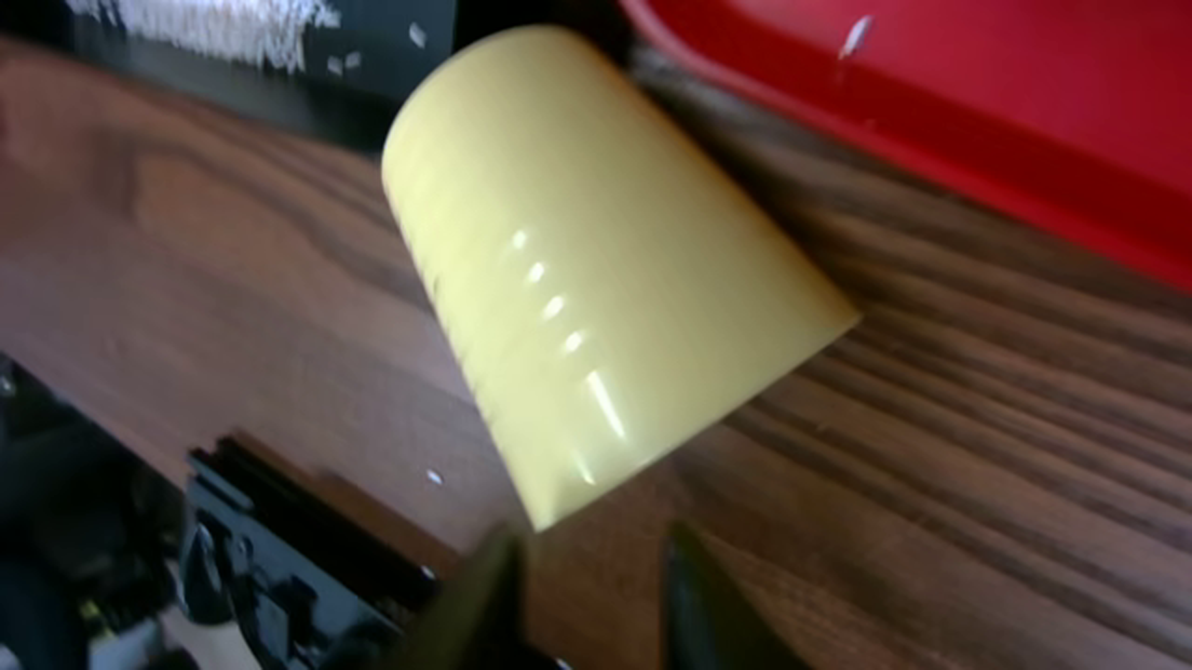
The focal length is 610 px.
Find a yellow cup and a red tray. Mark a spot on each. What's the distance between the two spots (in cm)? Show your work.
Yellow cup: at (630, 300), depth ≈ 9.7 cm
Red tray: at (1019, 95), depth ≈ 11.0 cm
Difference in the image plane ≈ 8.2 cm
Depth difference = 11.0 − 9.7 = 1.3 cm
Total distance = √(difference in the image plane² + depth difference²) = √(8.2² + 1.3²) = 8.3 cm
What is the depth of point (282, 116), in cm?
17.4
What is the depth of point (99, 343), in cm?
32.0
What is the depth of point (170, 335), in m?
0.28
